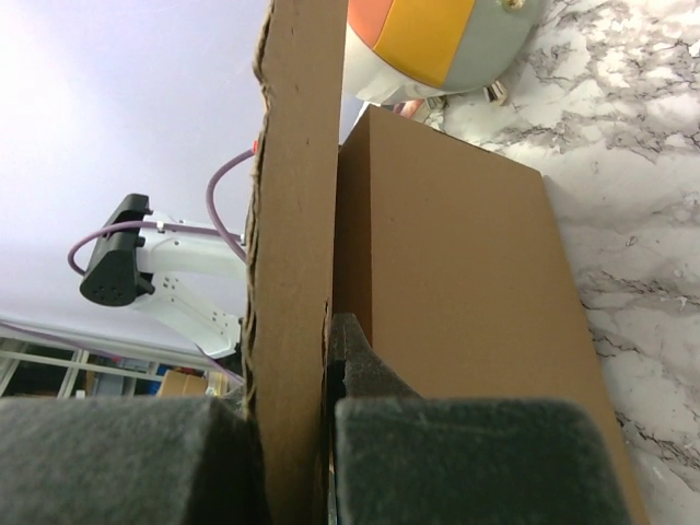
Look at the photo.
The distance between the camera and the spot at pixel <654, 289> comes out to 298 mm.
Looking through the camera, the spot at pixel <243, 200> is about 927 mm away.
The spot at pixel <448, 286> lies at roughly 258 mm from the camera.
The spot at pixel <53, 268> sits 885 mm from the camera.
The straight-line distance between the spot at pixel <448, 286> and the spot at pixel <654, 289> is 159 mm.
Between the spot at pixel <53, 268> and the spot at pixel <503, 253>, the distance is 932 mm.
